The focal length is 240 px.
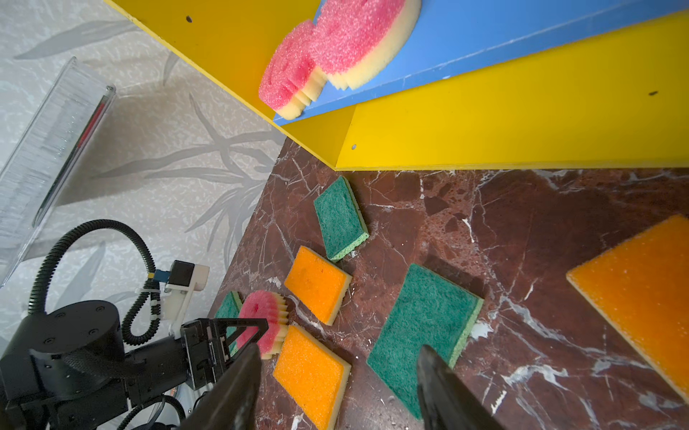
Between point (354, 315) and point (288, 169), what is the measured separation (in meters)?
0.371

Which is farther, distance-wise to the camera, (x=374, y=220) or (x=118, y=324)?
(x=374, y=220)

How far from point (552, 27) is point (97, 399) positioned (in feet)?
1.462

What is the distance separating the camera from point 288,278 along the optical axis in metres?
0.410

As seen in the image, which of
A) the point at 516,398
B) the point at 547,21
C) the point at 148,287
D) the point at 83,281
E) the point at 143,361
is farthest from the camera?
the point at 83,281

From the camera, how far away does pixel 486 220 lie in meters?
0.249

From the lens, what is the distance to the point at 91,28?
0.442 metres

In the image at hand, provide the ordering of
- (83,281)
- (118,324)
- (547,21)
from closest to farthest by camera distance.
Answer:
(547,21) → (118,324) → (83,281)

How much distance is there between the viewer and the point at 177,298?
321 mm

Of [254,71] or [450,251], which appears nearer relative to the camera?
[450,251]

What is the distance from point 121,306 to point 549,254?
2.567 feet

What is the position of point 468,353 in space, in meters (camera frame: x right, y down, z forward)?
(0.123, 0.119, 0.223)

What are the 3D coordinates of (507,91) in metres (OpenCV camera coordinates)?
(0.188, -0.129, 0.264)

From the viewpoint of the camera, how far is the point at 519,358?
0.198 metres

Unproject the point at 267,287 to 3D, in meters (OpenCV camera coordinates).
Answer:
(-0.133, 0.131, 0.477)

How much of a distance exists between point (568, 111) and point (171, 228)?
2.369 feet

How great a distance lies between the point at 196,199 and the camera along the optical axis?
607 millimetres

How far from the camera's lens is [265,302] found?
0.404 m

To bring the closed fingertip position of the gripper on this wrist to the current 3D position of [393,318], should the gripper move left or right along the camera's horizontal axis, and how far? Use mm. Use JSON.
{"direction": "right", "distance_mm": 63}

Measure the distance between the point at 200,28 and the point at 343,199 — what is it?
266 millimetres

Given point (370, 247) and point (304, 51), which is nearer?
point (304, 51)

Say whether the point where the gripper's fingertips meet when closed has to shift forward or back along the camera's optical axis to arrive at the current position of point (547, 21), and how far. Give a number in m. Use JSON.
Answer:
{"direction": "forward", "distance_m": 0.031}

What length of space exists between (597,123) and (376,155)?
0.229m

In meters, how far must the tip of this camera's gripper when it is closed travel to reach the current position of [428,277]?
0.182

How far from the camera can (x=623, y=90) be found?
199 millimetres

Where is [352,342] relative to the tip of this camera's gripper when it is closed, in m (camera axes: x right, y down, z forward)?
(0.023, 0.101, 0.215)

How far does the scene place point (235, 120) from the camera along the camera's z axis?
623mm
